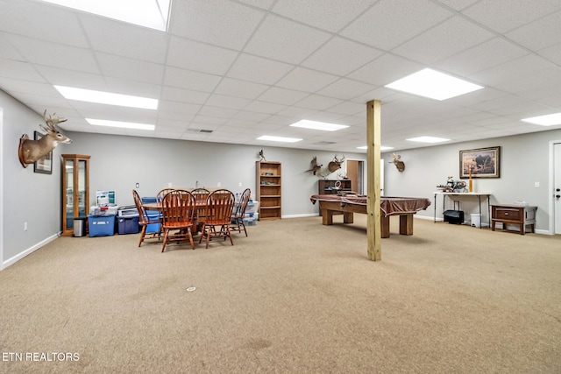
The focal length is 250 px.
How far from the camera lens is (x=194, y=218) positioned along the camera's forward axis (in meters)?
5.11

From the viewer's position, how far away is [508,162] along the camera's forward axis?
6621mm

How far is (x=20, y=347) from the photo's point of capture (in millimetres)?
1737

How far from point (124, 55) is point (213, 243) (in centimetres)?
339

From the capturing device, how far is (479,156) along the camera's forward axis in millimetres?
7223

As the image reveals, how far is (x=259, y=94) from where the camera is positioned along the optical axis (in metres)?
3.65

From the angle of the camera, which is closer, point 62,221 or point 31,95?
point 31,95

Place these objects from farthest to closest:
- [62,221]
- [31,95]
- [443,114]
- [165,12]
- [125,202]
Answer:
[125,202]
[62,221]
[443,114]
[31,95]
[165,12]

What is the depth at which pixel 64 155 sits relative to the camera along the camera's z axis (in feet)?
18.4

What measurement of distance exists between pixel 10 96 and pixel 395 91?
18.0 feet

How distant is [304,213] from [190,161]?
4318 mm

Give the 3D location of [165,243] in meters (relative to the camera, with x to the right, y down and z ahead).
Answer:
(-1.92, 0.95, 4.23)

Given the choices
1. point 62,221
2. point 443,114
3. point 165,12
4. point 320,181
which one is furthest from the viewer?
point 320,181

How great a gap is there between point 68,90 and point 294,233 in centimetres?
474

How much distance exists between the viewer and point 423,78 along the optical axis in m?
3.12

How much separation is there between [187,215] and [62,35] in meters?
3.02

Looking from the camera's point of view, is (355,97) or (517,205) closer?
(355,97)

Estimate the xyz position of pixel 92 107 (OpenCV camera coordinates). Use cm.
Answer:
(-313, -133, 421)

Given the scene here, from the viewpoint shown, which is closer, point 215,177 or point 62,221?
point 62,221

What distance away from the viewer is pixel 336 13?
1.92m

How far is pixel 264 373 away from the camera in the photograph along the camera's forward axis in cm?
150

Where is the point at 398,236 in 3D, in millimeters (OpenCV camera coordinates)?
(2553, 1082, 5488)

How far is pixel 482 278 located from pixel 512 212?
428 centimetres
